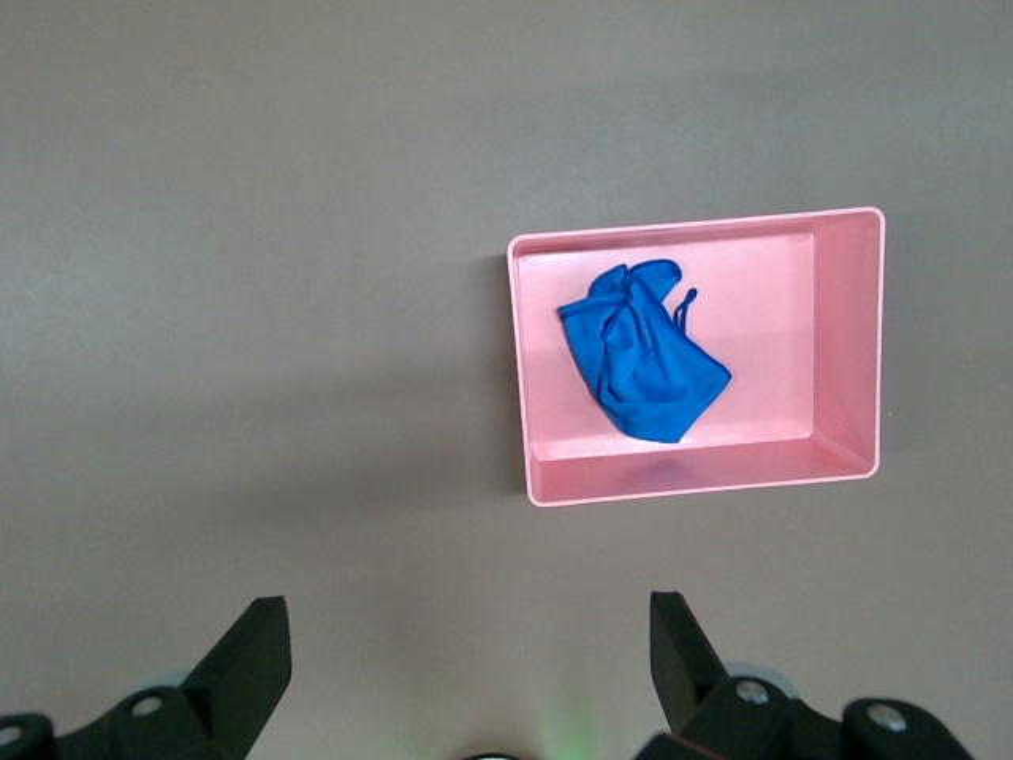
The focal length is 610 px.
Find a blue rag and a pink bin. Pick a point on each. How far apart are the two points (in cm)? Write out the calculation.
Blue rag: pixel (649, 376), depth ~ 60.7 cm
Pink bin: pixel (785, 312), depth ~ 62.6 cm
Difference in the image plane ~ 15.9 cm
Depth difference = 62.6 - 60.7 = 1.9 cm
Distance = sqrt(difference in the image plane**2 + depth difference**2) = sqrt(15.9**2 + 1.9**2) = 16.0 cm
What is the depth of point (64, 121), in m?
0.584
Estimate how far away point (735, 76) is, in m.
0.585
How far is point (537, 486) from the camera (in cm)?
58.6
